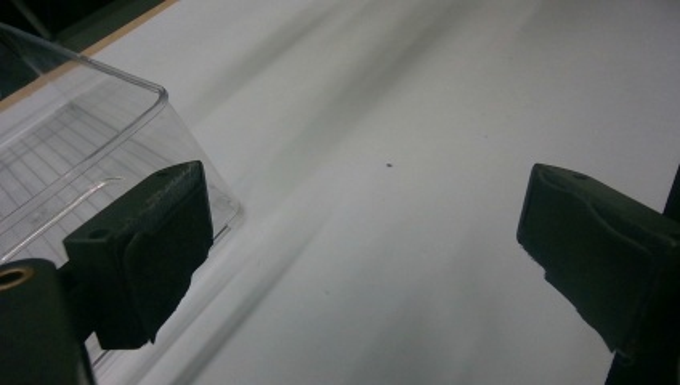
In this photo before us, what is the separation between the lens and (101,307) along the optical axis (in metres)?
0.07

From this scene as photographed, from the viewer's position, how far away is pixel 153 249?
7.1cm

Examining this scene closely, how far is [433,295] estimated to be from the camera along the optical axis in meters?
0.14

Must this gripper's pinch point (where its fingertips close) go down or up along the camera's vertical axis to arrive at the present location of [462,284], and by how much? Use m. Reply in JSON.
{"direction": "down", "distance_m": 0.031}

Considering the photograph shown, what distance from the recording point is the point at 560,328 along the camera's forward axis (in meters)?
0.12

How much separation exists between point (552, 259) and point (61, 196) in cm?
14.9

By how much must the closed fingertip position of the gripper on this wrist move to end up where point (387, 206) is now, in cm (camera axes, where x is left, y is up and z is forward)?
(-1.4, -0.1, 6.2)

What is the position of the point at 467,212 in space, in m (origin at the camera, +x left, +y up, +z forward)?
(-0.060, -0.010, 0.161)

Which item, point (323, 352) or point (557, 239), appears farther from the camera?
point (323, 352)

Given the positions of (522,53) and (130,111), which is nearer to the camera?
(130,111)

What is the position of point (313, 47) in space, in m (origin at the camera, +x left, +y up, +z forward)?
(0.021, 0.121, 0.290)

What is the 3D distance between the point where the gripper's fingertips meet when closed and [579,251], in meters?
0.06

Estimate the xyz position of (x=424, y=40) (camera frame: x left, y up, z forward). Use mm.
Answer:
(-64, 113, 258)

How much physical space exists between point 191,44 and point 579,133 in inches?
13.49

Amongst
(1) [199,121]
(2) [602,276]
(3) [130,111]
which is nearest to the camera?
(2) [602,276]

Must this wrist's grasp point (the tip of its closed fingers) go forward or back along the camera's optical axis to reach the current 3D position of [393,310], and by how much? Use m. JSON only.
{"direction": "forward", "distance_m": 0.029}

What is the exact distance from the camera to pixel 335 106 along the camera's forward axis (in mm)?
233

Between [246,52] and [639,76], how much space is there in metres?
0.28

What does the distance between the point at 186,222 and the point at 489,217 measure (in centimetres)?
12.9

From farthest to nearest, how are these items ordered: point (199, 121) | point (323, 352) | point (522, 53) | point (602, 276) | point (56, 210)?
1. point (199, 121)
2. point (522, 53)
3. point (323, 352)
4. point (56, 210)
5. point (602, 276)

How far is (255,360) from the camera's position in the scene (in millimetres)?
141

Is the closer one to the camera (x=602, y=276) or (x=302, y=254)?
(x=602, y=276)

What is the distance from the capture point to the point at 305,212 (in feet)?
0.60

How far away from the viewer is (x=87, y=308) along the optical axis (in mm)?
63

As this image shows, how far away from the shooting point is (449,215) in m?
0.16

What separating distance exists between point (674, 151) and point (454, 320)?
0.13 m

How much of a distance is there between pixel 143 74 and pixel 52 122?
0.09 meters
